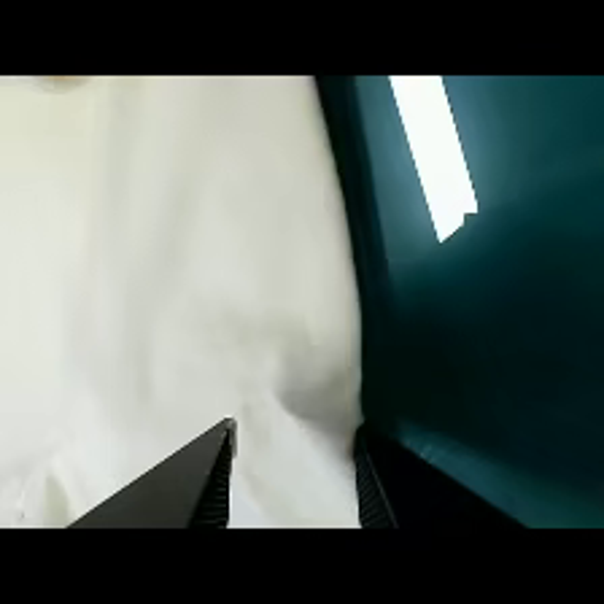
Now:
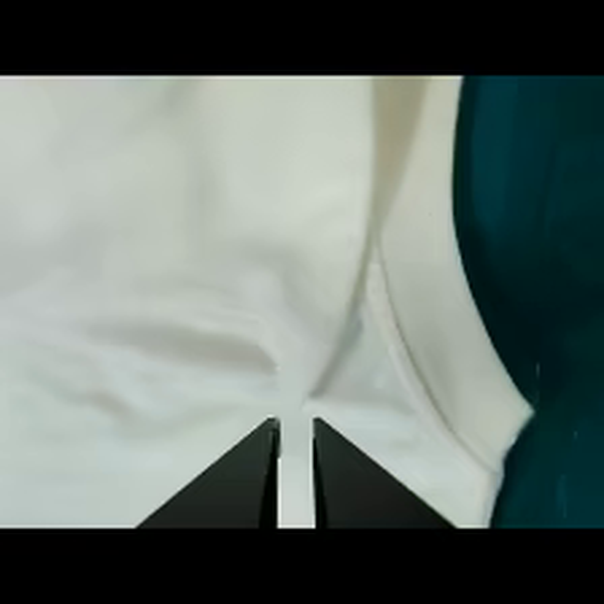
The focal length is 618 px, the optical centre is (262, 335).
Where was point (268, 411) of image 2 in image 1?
[240, 150]
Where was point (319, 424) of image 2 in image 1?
on the gripper
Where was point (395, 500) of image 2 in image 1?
on the gripper
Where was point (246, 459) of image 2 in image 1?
on the gripper
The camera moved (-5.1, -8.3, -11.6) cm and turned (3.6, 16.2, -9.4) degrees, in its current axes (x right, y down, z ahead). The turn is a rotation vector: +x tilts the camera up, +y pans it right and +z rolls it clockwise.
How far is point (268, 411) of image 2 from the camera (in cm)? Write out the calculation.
In image 1: (240, 150)
Lens distortion: small
Without the rotation = (240, 150) rotated by (-3.6, -16.2, 9.4) degrees = (90, 169)
Disparity in y = 169 - 411 = -242 px
Pixels from centre = 169 - 335 = -166 px
Depth = (focal length * move down - pixels from centre * move ahead) / disparity = (618 * (-8.3) - (-166) * (-11.6)) / (-242) = (-5129.4 - 1925.6) / (-242) = -7055 / (-242) = 29.2 cm
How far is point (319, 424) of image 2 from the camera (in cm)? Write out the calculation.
In image 1: it moves with the camera, so can't triangulate
Depth ~ 19.1 cm
